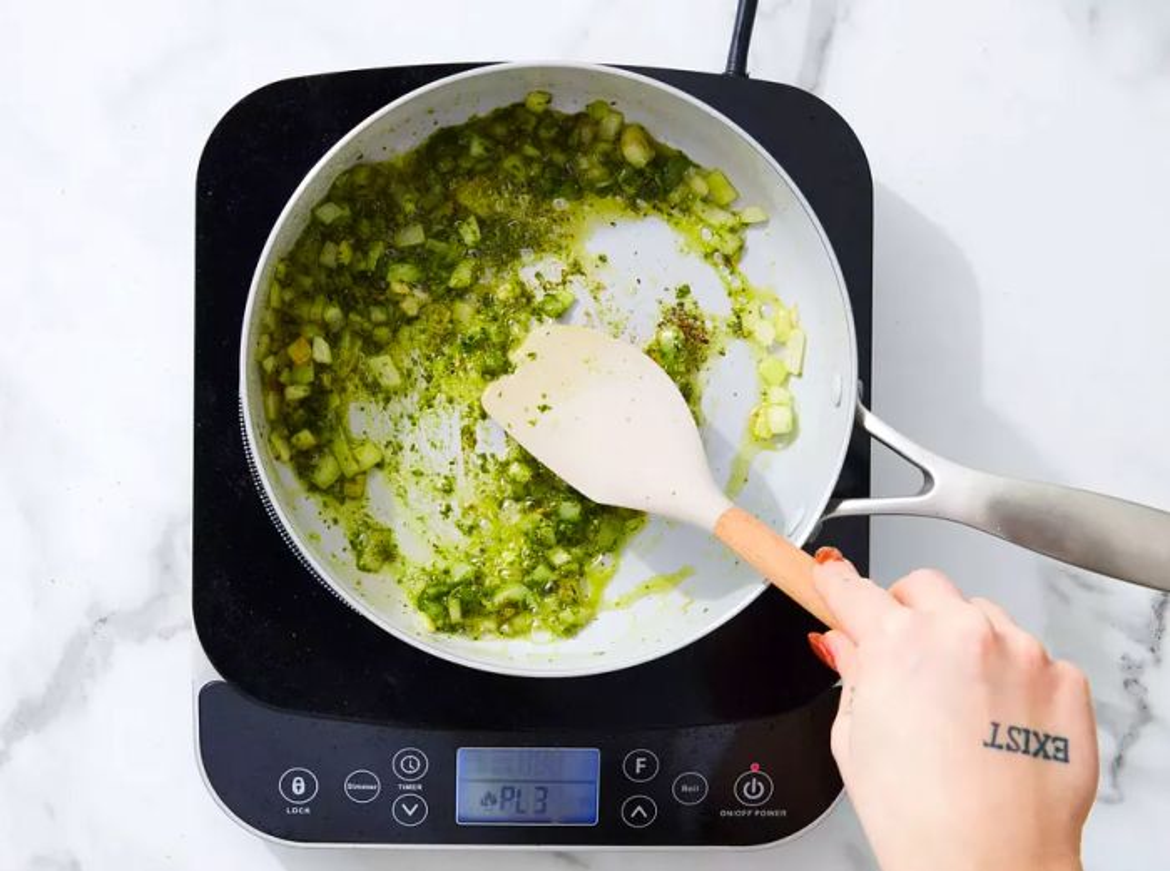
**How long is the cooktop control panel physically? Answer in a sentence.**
End to end, the cooktop control panel spans about 27.3 cm.

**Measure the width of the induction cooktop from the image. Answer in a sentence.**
The true width of the induction cooktop is 30.5 cm.

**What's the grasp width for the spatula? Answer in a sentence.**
The breadth of the spatula is about 5.8 cm.

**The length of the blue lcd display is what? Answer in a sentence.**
Lengthwise, the blue lcd display comes in at around 6.1 cm.

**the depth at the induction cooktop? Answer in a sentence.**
The range from the camera to the induction cooktop is 84.5 cm.

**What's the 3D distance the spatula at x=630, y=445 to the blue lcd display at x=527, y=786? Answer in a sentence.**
In the real scene, the spatula at x=630, y=445 and the blue lcd display at x=527, y=786 are separated by 15.6 cm, point to point.

